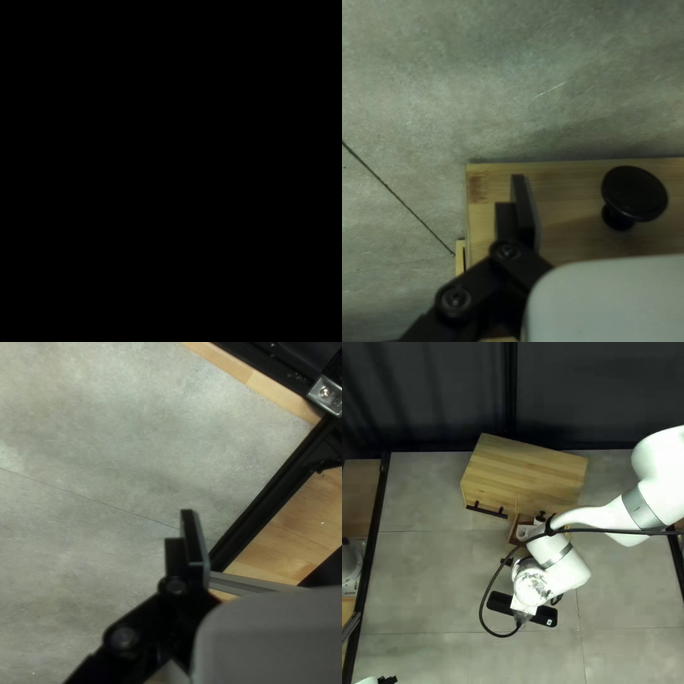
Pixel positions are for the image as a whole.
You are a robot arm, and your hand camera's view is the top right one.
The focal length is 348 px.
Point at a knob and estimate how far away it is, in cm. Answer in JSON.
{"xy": [634, 193], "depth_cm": 16.2}
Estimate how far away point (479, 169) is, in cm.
19.7
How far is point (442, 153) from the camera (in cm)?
19.9
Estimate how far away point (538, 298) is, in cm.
7.6
